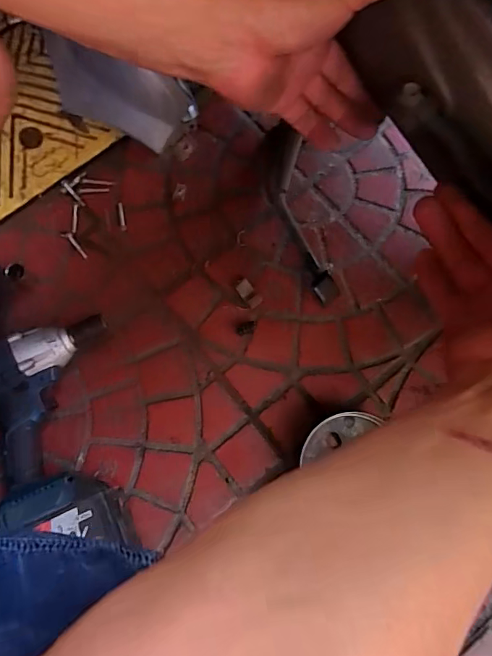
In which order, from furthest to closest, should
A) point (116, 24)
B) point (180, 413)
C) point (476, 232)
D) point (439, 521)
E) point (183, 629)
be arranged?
point (180, 413) > point (476, 232) > point (116, 24) > point (439, 521) > point (183, 629)

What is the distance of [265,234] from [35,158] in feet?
1.014

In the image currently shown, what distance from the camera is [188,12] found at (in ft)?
0.809

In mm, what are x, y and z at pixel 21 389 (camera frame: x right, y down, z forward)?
(-242, 67, 501)

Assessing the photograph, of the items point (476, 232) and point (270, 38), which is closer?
point (270, 38)

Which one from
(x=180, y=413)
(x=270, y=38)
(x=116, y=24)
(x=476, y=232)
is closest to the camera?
(x=116, y=24)

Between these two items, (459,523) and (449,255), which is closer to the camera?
(459,523)

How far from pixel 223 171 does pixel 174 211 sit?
83 mm

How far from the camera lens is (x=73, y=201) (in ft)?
1.954

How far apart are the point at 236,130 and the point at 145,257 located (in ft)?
0.699

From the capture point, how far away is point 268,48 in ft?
0.898

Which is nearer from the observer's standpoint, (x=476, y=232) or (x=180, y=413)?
(x=476, y=232)

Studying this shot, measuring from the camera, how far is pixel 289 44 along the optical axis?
0.901ft

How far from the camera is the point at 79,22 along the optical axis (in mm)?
236

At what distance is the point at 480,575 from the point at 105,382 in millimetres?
461

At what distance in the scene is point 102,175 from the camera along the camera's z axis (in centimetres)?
60.2

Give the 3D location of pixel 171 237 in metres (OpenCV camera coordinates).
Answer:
(-0.094, -0.115, 0.592)

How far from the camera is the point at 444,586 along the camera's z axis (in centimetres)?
15.7

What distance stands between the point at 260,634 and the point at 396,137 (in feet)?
2.053

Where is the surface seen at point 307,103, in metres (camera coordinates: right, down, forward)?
(0.048, -0.174, 0.360)

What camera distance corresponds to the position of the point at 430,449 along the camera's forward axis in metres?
0.189

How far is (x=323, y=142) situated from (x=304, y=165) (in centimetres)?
25.3

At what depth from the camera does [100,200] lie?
0.598 meters
